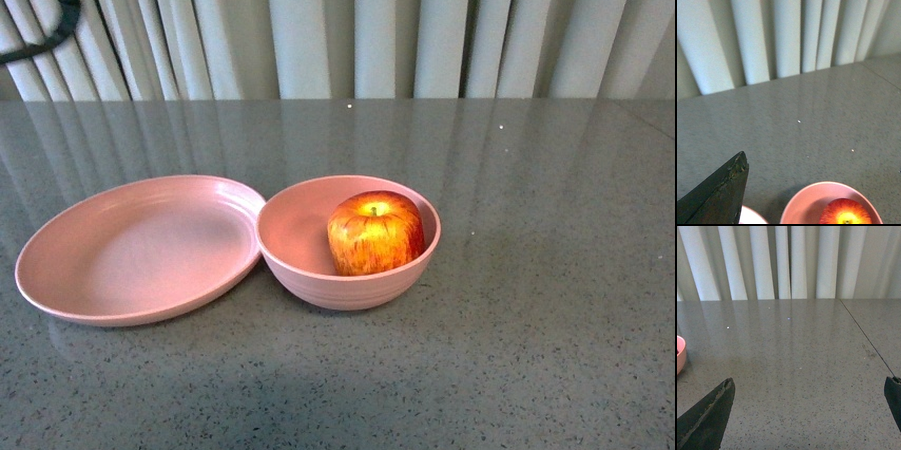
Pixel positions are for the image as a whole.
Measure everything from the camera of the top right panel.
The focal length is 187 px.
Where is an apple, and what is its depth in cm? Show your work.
Location: (845, 213)
Opposite edges: (823, 211), (867, 211)
Apparent size = 867 − 823 = 44 px
Physical size ≈ 5.6 cm
Depth = focal length × physical size / apparent size = 187 × 5.6 / 44 = 23.8 cm
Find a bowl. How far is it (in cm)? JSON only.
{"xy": [804, 206], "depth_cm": 26.9}
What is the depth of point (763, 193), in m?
0.313
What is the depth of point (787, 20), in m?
0.466
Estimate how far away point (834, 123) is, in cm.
45.7
